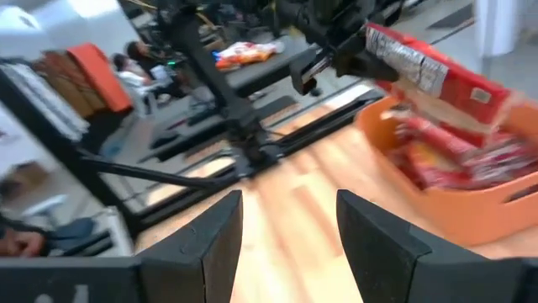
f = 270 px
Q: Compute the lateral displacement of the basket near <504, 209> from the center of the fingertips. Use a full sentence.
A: The arm's lateral step to align the jaws with the basket near <504, 209> is 25.7cm right.
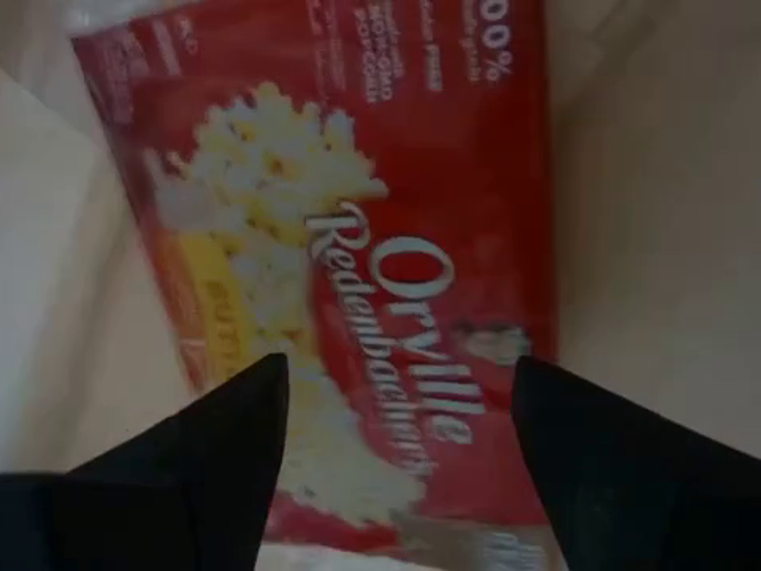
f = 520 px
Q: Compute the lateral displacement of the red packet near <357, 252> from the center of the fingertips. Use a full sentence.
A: The arm's lateral step to align the jaws with the red packet is 1.1cm left.
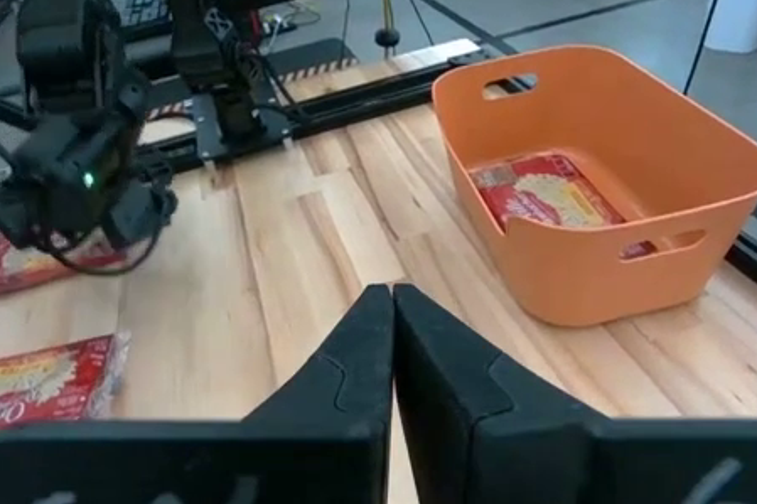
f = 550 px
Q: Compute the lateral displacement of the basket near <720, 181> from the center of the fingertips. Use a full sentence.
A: The arm's lateral step to align the jaws with the basket is 27.7cm right.
